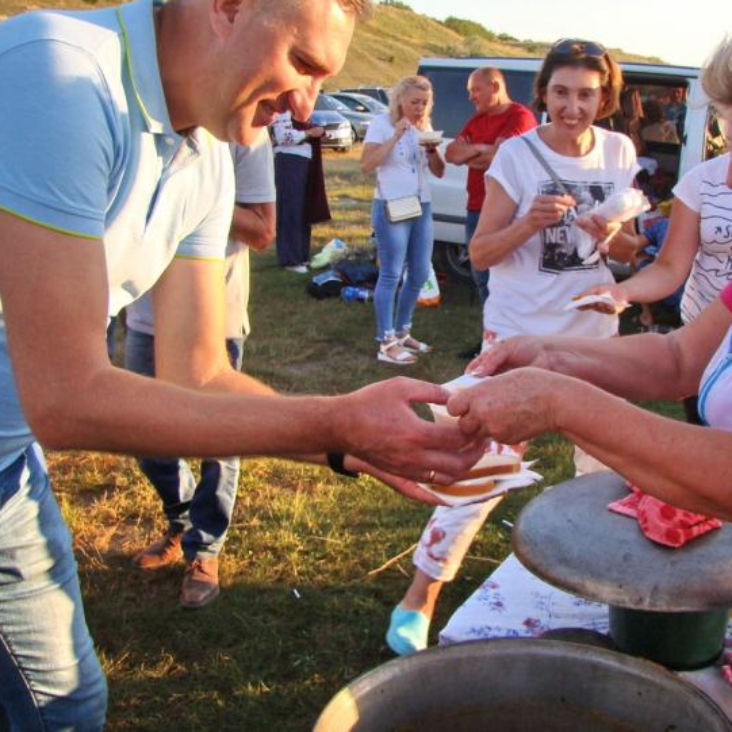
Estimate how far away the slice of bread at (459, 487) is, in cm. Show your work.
Opposite edges: (429, 491), (495, 484)
True size ≈ 17.6 cm
Size in pixels = sqrt((495 - 429)^2 + (491 - 484)^2) = 66 px
Focal length ≈ 850 px
Distance = focal length * true size / size in pixels = 850 * 17.6 / 66 = 226.7 cm
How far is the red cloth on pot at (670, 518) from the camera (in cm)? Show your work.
Opposite edges: (608, 505), (721, 525)
True size ≈ 35.6 cm
Size in pixels = sqrt((721 - 608)^2 + (525 - 505)^2) = 115 px
Distance = focal length * true size / size in pixels = 850 * 35.6 / 115 = 263.1 cm
